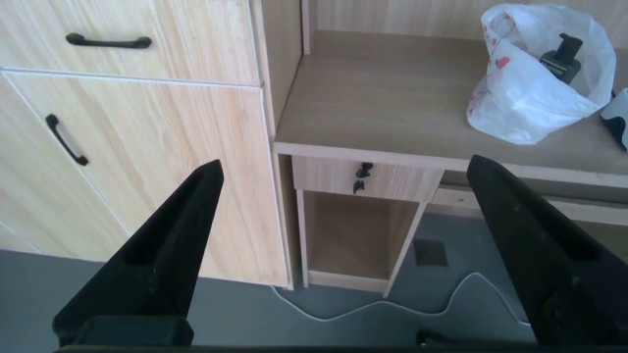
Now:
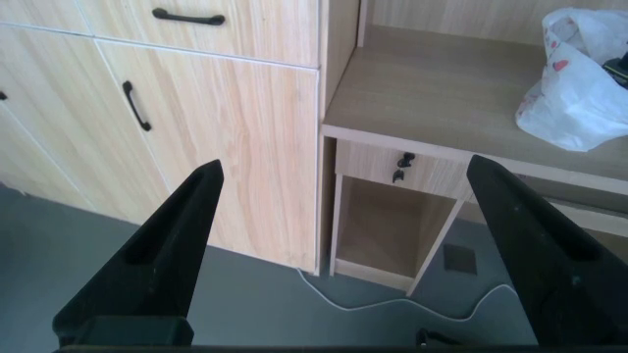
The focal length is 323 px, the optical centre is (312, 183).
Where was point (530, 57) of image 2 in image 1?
[473, 52]
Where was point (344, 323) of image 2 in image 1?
[324, 335]
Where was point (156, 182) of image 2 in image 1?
[105, 218]
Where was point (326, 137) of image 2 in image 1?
[280, 155]
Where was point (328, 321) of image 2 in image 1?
[307, 335]
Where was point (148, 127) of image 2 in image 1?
[85, 162]
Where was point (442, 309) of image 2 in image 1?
[418, 306]
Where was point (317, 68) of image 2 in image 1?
[260, 85]
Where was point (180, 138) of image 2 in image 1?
[122, 170]
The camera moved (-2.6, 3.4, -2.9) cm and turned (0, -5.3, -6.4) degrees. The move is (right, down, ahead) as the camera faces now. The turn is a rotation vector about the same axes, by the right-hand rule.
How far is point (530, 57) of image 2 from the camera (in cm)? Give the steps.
Same point in image 1: (473, 52)
Lens distortion: small
With the camera's turn undone = (473, 52) rotated by (0, 5.3, 6.4) degrees = (527, 66)
Disparity in y = 66 - 57 = 9 px, too small to triangulate
Estimated depth ≈ 78.1 cm
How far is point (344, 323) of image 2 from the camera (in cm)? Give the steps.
Same point in image 1: (324, 335)
Lens distortion: small
With the camera's turn undone = (324, 335) rotated by (0, 5.3, 6.4) degrees = (337, 338)
Disparity in y = 338 - 323 = 15 px
Pixels from centre = 338 - 183 = 155 px
Depth = (focal length * move down - pixels from centre * move ahead) / disparity = (323 * 3.4 - 155 * (-2.9)) / 15 = (1098.2 - (-449.5)) / 15 = 1547.7 / 15 = 103.2 cm
